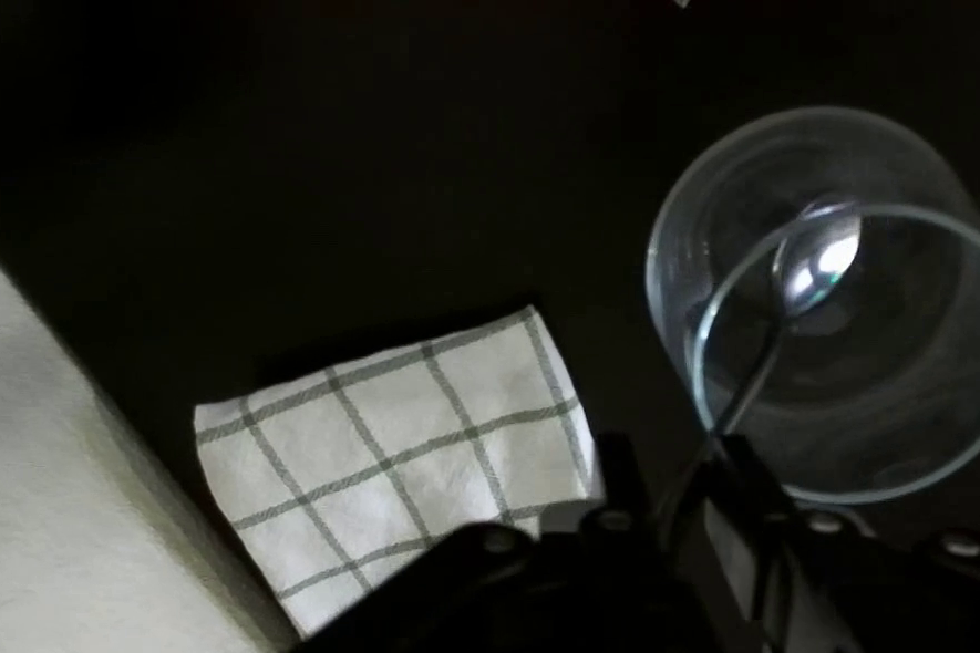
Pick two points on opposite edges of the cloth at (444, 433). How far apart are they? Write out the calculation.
Physical size ≈ 14.2 cm
Edge pixels: (235, 529), (568, 377)
Apparent size = sqrt((568 - 235)^2 + (529 - 377)^2) = 366 px
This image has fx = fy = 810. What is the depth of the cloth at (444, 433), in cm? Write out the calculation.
Depth = focal length * physical size / apparent size = 810 * 14.2 / 366 = 31.4 cm
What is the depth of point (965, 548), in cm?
11.9
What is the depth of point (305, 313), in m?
0.31
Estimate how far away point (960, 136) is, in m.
0.25
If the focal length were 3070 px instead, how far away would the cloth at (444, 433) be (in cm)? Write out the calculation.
Depth = focal length * physical size / apparent size = 3070 * 14.2 / 366 = 119.1 cm
